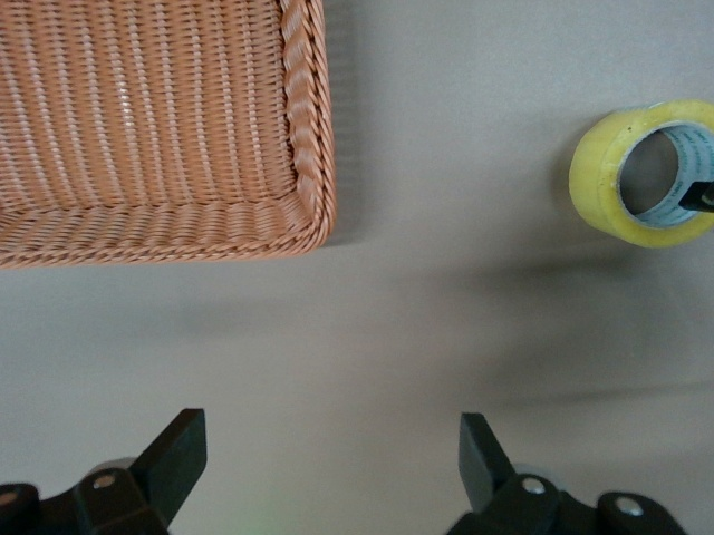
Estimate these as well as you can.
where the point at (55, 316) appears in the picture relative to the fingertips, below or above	above
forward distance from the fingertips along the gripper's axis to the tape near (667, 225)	0.19 meters
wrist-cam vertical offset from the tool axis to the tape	up 0.08 meters
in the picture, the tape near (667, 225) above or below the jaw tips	above
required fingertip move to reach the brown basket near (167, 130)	left 0.15 meters, up 0.16 meters and forward 0.21 meters
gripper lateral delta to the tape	right 0.26 meters
